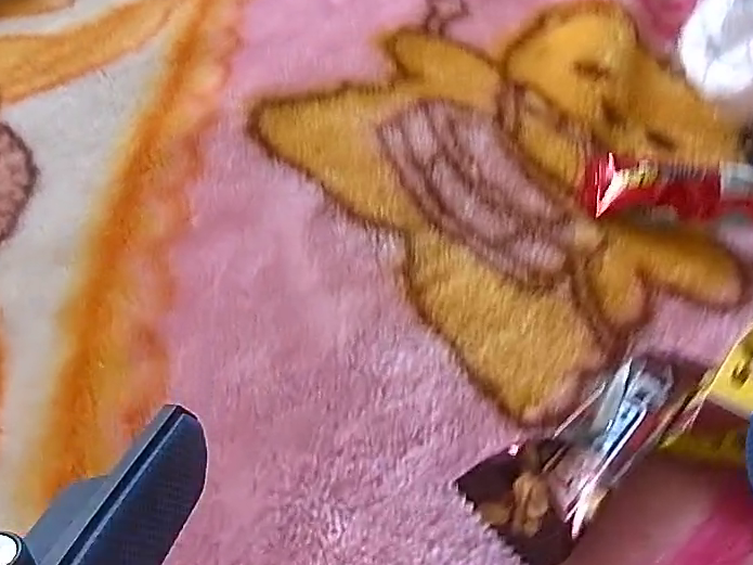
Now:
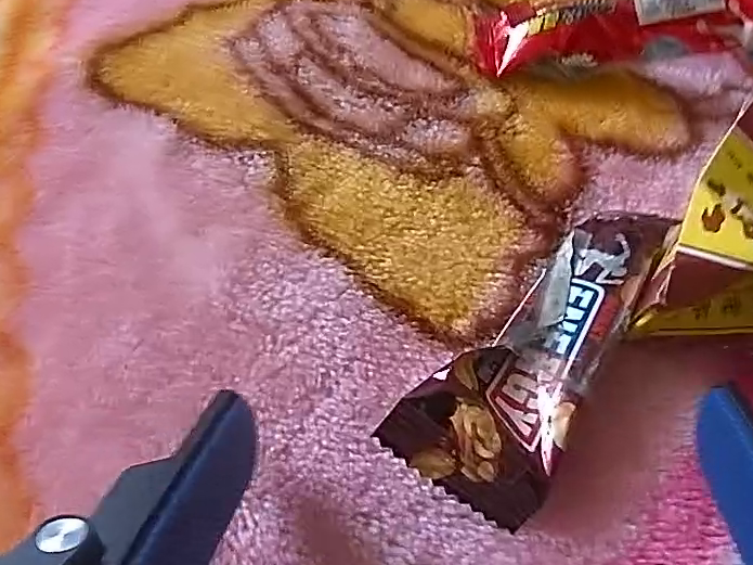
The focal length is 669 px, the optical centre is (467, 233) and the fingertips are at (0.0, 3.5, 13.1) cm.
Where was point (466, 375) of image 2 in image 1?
[531, 452]
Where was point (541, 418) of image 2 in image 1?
[579, 496]
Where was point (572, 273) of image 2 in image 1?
[624, 392]
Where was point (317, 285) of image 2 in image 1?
[425, 357]
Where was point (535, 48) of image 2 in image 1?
[632, 197]
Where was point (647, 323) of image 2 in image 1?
[673, 443]
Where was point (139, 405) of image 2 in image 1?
[265, 419]
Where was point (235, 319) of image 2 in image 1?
[355, 368]
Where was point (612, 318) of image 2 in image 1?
[648, 433]
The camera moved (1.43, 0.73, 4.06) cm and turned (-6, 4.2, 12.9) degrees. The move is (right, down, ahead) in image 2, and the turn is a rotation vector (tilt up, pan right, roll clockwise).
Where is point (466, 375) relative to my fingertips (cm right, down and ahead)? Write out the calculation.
Match in image 1: (531, 452)
Lens distortion: too large to triangulate
Depth ≈ 12.5 cm
Right of the camera = (x - centre x) · depth / focal length = (466 - 467) · 12.5 / 669 = 0.0 cm
Down from the camera = (y - centre y) · depth / focal length = (375 - 233) · 12.5 / 669 = 2.7 cm
Offset = (right, down, depth) - fingertips = (0.0, 2.7, 12.5) - (0.0, 3.5, 13.1) = (0.0, -0.8, -0.6) cm
Is that point where the fingertips would close? yes
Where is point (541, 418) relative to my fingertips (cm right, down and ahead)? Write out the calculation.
Match in image 1: (579, 496)
Lens distortion: too large to triangulate
Depth ≈ 12.2 cm
Right of the camera = (x - centre x) · depth / focal length = (541 - 467) · 12.2 / 669 = 1.3 cm
Down from the camera = (y - centre y) · depth / focal length = (418 - 233) · 12.2 / 669 = 3.4 cm
Offset = (right, down, depth) - fingertips = (1.3, 3.4, 12.2) - (0.0, 3.5, 13.1) = (1.3, -0.1, -0.9) cm
Is that point where the fingertips would close? yes
